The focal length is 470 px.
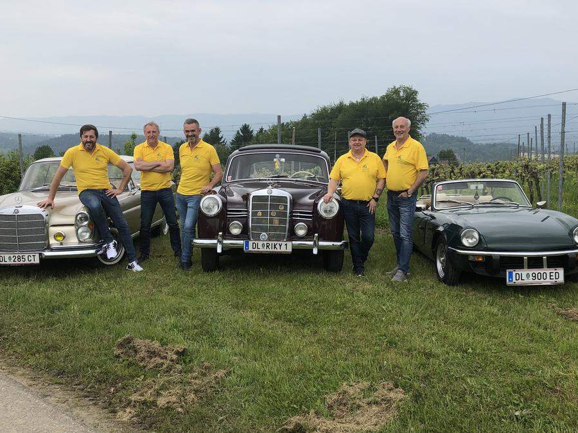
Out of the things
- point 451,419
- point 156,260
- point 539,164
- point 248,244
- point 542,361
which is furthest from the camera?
point 539,164

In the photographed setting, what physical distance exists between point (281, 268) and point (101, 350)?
2.93 m

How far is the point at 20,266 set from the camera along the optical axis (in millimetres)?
6665

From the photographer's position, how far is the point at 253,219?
5962 millimetres

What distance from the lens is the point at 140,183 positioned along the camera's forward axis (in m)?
6.76

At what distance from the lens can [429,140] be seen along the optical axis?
3083 inches

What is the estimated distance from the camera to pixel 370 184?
19.3ft

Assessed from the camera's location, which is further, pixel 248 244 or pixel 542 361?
pixel 248 244

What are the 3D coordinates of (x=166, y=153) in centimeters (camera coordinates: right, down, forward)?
(-174, -90, 681)

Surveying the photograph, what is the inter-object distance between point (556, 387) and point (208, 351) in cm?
249

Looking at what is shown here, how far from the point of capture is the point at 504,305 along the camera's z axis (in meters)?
4.74

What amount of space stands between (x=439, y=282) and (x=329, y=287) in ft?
4.57

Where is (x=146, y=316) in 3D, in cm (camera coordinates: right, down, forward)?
(-136, 96, 458)

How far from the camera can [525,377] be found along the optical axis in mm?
3160

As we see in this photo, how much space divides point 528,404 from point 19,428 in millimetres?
3067

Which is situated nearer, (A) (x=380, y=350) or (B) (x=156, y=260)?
(A) (x=380, y=350)

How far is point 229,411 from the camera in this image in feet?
9.60

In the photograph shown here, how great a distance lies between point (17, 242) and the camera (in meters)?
5.90

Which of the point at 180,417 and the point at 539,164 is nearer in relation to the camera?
the point at 180,417

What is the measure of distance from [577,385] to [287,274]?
361 cm

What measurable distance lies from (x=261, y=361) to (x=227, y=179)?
397cm

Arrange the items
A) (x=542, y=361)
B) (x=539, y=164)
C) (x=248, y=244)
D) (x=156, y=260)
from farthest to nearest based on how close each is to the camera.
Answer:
(x=539, y=164)
(x=156, y=260)
(x=248, y=244)
(x=542, y=361)

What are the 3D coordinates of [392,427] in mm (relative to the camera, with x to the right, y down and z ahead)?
(592, 1204, 2659)
